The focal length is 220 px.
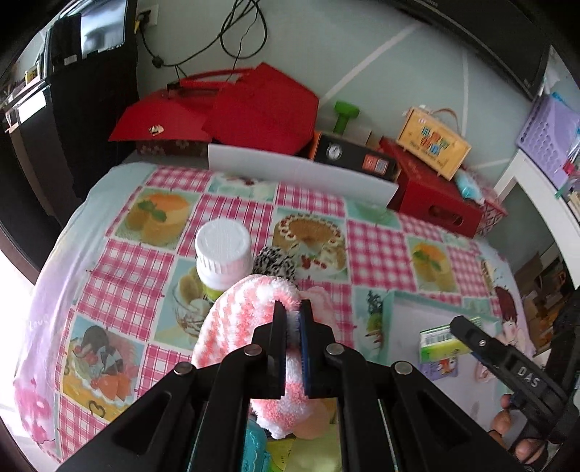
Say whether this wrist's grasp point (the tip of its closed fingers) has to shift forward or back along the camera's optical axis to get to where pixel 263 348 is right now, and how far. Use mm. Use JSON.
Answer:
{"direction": "back", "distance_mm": 56}

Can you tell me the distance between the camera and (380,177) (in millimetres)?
432

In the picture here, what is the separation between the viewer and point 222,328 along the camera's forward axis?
0.12m

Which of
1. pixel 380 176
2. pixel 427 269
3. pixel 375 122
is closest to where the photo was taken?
pixel 427 269

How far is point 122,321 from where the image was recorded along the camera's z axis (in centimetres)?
20.6

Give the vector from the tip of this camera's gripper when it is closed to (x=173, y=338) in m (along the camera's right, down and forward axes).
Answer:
(-0.133, 0.067, 0.087)

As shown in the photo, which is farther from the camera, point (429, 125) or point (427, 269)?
point (429, 125)

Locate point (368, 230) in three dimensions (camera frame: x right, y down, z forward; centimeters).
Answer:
(13.9, -3.4, 37.1)

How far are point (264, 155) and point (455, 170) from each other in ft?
1.72

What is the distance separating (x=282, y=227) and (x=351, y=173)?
7.71 inches

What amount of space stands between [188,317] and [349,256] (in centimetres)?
24.3

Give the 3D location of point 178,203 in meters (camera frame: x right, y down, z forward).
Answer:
(-0.181, -0.076, 0.327)

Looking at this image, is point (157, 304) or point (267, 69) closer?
point (157, 304)

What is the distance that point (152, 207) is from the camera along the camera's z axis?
0.31 metres

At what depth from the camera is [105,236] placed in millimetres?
259

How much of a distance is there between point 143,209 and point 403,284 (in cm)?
44.2

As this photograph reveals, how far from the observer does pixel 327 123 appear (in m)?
0.61

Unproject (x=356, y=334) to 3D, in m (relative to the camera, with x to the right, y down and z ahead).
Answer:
(0.086, 0.108, 0.262)

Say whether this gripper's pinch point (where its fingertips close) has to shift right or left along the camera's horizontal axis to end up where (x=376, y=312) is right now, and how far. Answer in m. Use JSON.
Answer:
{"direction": "right", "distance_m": 0.122}

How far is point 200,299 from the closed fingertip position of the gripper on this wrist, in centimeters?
16.7

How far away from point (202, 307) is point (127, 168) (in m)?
0.35

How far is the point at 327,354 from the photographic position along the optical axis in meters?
0.07

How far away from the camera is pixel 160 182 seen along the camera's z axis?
34.7cm

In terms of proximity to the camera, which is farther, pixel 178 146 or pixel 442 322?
pixel 178 146

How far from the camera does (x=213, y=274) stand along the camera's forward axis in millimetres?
193

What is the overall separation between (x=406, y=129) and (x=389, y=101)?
11.2cm

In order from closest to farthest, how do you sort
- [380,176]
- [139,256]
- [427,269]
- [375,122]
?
1. [139,256]
2. [427,269]
3. [380,176]
4. [375,122]
